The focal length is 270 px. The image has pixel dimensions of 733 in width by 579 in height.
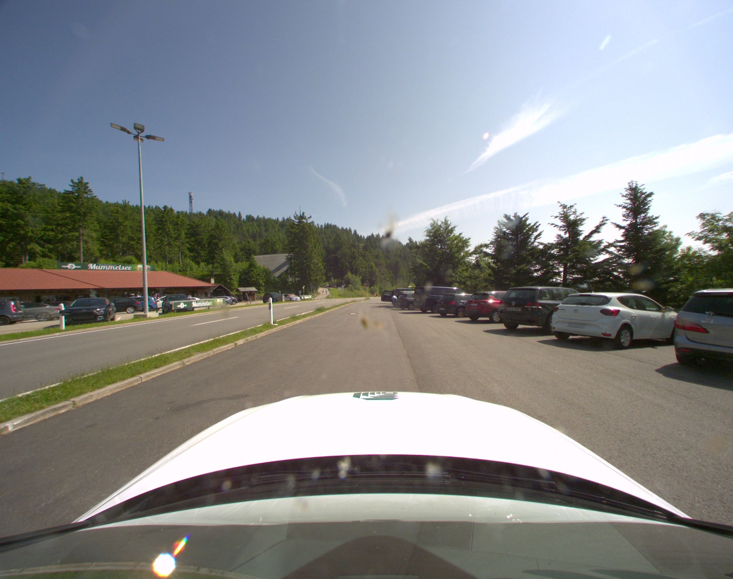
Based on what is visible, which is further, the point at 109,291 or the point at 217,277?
the point at 217,277

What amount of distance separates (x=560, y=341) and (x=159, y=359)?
10.2 m

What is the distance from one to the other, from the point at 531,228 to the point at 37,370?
24.5m

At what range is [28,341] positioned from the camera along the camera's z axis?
9.65 m

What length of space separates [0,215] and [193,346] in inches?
3127

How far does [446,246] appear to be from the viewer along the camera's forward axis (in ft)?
98.2

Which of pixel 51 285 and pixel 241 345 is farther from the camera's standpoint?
pixel 51 285

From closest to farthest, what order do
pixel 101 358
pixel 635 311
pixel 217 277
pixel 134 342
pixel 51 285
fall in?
pixel 101 358
pixel 635 311
pixel 134 342
pixel 51 285
pixel 217 277

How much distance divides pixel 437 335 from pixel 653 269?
1810 cm

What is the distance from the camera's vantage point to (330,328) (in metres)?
11.4

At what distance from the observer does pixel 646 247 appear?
690 inches

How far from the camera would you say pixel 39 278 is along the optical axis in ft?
119

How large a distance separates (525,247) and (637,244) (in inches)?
245

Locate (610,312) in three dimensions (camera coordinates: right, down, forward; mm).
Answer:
(6250, 646, 7173)

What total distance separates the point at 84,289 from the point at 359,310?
4042cm

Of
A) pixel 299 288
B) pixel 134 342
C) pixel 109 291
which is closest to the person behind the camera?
pixel 134 342

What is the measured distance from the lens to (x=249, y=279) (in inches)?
2402

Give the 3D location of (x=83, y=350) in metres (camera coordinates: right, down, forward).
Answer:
(-7.97, 1.72, 7.58)

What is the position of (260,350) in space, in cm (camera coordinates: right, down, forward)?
(-288, 162, 714)

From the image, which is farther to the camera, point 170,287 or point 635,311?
point 170,287

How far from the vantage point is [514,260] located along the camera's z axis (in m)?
21.1

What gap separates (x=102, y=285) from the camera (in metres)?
39.5

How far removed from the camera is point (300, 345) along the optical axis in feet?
25.4
